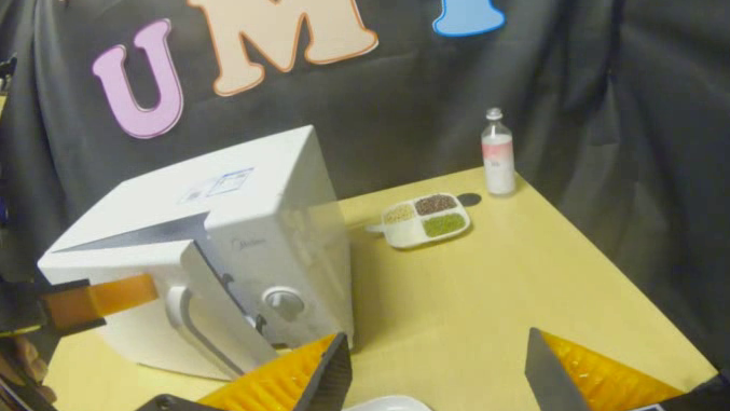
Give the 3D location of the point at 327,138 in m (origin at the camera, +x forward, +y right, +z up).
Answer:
(0.737, -0.085, 0.163)

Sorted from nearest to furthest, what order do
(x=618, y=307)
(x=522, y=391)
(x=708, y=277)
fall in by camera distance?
(x=522, y=391) < (x=618, y=307) < (x=708, y=277)

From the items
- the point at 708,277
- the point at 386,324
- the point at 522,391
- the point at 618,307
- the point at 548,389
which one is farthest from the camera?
the point at 708,277

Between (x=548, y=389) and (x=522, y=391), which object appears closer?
(x=548, y=389)

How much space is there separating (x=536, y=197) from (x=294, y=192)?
1.534 ft

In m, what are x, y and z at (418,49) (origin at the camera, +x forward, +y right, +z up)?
(0.638, 0.099, 0.366)

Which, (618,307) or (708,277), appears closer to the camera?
(618,307)

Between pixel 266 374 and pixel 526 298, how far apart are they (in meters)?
0.387

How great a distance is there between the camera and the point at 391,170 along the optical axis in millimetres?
777

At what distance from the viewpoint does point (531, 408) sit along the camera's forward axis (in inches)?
10.30

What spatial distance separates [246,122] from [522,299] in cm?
66.3

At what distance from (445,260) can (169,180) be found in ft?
1.486

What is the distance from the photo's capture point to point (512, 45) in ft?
2.028

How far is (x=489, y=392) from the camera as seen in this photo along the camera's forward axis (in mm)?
299

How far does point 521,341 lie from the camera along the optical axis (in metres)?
0.343

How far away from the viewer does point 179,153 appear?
0.745 m

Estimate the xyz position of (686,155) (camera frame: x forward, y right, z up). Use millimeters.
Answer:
(496, 685, 122)

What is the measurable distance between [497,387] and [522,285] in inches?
6.91

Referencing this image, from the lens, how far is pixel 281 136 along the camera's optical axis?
0.519 metres

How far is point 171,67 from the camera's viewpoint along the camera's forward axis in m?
0.641

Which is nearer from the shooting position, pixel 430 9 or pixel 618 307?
pixel 618 307

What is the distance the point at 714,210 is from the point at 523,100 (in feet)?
1.754

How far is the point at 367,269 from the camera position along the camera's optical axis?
1.834 ft
